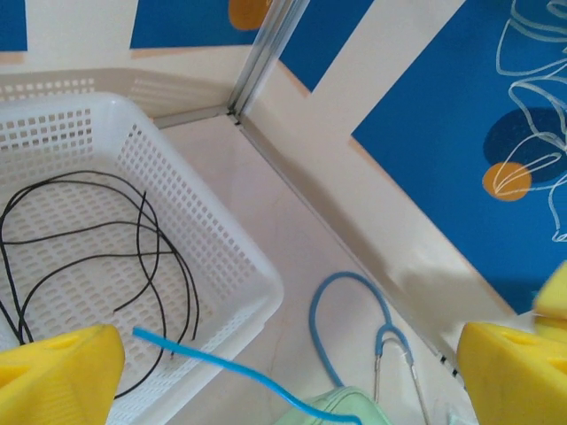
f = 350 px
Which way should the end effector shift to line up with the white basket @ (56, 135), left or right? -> The side of the gripper that the white basket @ (56, 135) is on is the left.
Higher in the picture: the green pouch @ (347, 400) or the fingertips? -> In the picture, the fingertips appear higher than the green pouch @ (347, 400).
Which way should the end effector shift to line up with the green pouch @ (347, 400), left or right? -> The side of the gripper that the green pouch @ (347, 400) is on is the right.
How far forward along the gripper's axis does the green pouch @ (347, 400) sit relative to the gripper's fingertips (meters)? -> The green pouch @ (347, 400) lies ahead of the gripper tips, along the gripper axis, by 0.185 meters.
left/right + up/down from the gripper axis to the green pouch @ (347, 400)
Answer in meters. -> The sideways and vertical offset from the gripper's axis to the green pouch @ (347, 400) is 0.067 meters to the right and 0.281 meters down.
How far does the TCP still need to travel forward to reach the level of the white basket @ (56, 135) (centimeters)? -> The forward distance from the fingertips along the tool axis to the white basket @ (56, 135) is 34.5 centimeters.
